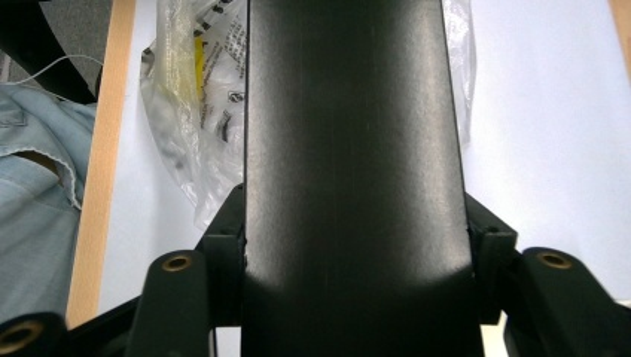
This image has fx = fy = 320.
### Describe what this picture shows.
A black gripper is seen from above over a white tabletop with a wooden edge, with crumpled clear plastic behind it and part of someone in light blue jeans at the left.

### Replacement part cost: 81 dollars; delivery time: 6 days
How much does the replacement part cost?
81 dollars

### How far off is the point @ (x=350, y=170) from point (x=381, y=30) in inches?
approx. 1.6 inches

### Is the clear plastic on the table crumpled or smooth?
Crumpled

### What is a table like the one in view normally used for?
Working at or putting things on

